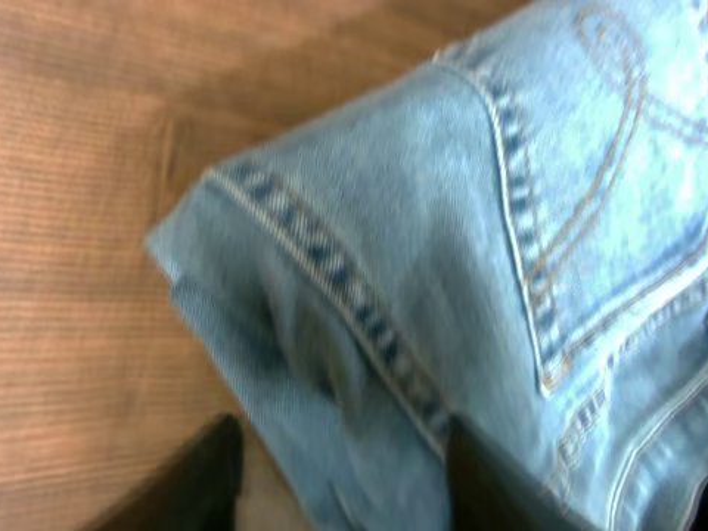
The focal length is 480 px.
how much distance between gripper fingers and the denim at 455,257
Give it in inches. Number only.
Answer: 3.2
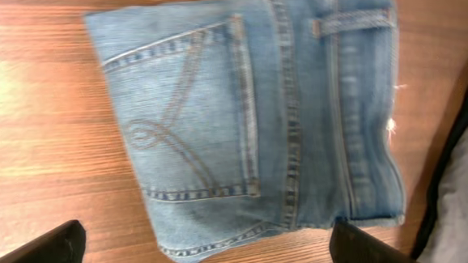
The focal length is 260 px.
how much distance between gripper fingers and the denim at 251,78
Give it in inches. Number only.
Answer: 6.6
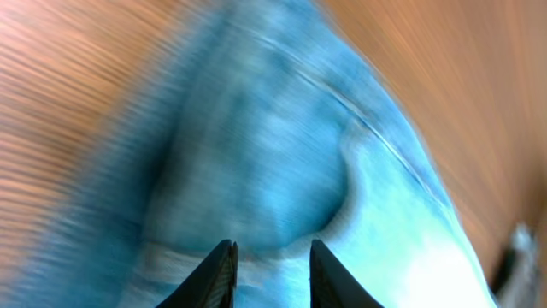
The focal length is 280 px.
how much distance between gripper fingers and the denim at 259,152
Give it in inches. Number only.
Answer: 2.2
